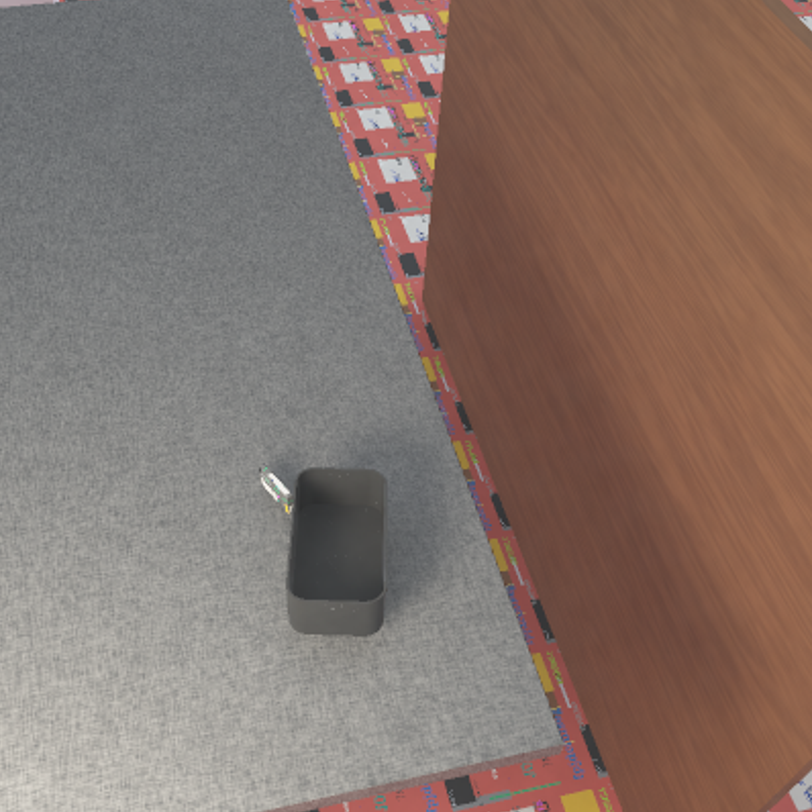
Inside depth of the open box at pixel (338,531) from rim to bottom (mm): 63
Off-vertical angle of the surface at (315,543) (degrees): 90
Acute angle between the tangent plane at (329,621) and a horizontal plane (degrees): 90
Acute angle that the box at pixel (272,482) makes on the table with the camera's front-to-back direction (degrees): 44
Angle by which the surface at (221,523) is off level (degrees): 0
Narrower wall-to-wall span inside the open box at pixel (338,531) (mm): 93
